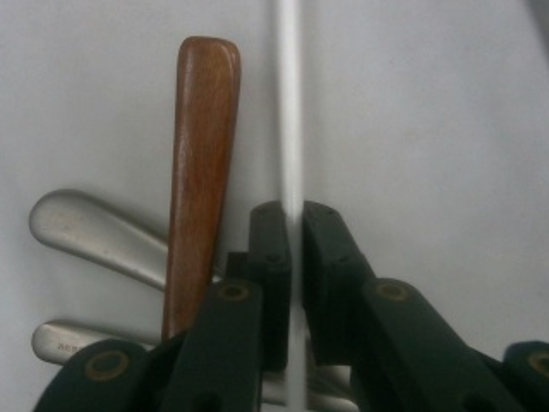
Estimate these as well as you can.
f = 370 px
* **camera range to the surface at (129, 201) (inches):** 4
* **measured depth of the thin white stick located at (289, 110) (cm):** 11
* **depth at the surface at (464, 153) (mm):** 111
